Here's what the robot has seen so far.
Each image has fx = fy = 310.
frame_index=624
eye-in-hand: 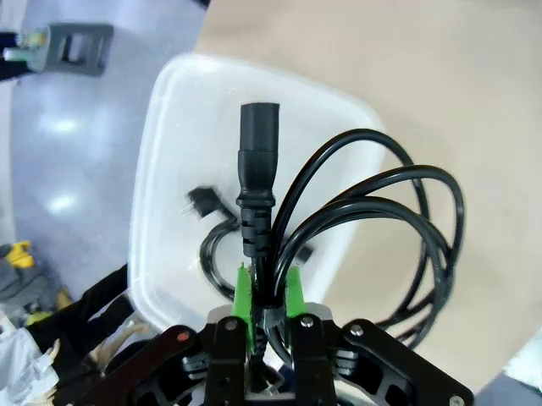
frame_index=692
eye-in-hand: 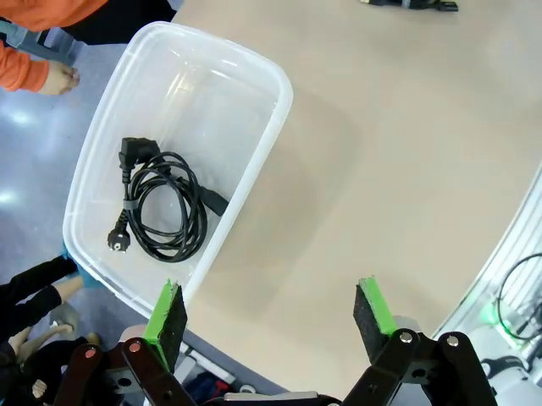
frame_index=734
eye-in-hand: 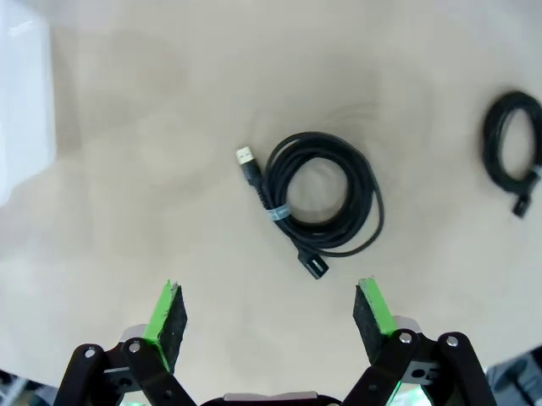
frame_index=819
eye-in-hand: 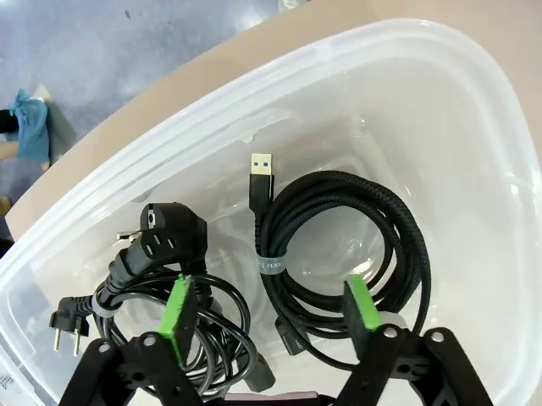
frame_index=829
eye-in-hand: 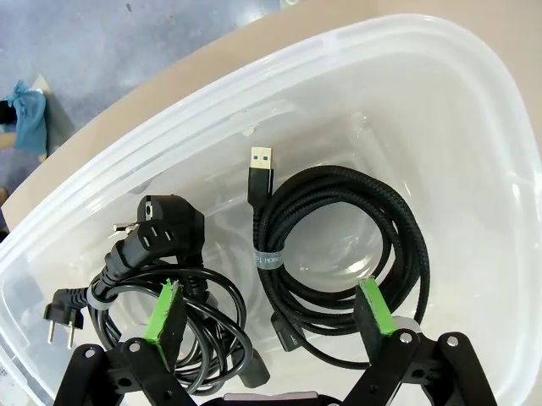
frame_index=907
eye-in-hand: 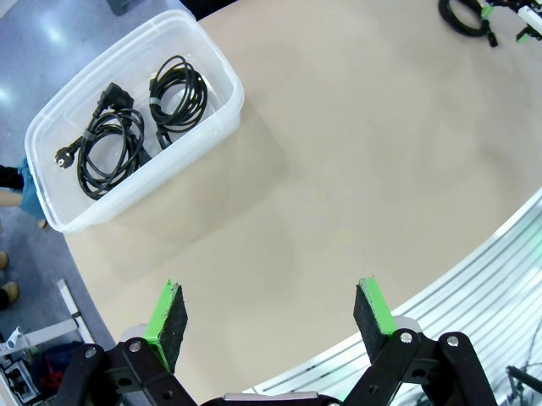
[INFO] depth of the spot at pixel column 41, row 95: 151.5 cm
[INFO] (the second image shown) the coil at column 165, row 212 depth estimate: 43.5 cm
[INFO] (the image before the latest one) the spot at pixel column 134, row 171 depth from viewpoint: 10.8 cm
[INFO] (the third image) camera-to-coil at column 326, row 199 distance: 28.9 cm
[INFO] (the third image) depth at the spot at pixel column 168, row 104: 26.0 cm
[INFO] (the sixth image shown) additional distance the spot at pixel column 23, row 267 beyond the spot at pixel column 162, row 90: 99.5 cm
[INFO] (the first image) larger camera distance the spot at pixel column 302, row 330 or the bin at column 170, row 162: The bin at column 170, row 162
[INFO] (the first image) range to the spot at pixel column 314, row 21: 29.7 cm
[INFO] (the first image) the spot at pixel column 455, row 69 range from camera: 25.9 cm
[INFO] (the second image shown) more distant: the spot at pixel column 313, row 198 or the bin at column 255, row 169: The spot at pixel column 313, row 198
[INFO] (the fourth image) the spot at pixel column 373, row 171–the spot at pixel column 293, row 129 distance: 5.5 cm
